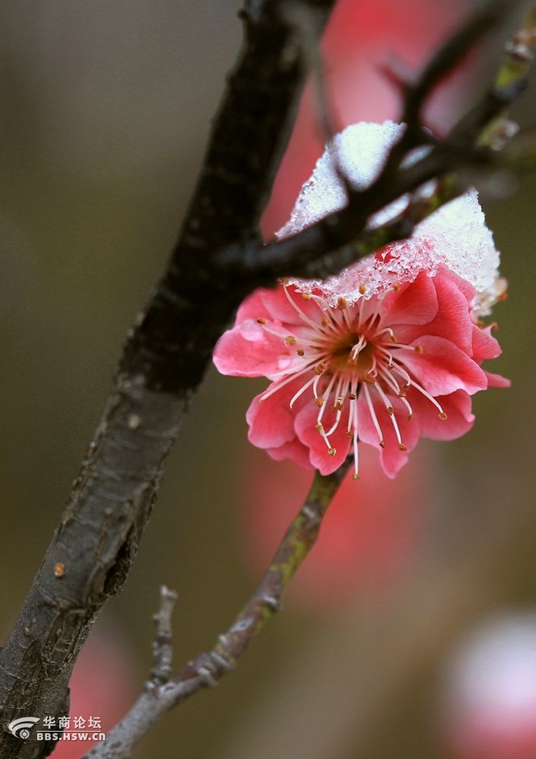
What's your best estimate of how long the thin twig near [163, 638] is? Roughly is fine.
1 cm

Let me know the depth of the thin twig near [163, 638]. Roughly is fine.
12 cm

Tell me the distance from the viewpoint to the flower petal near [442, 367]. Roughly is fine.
10 cm

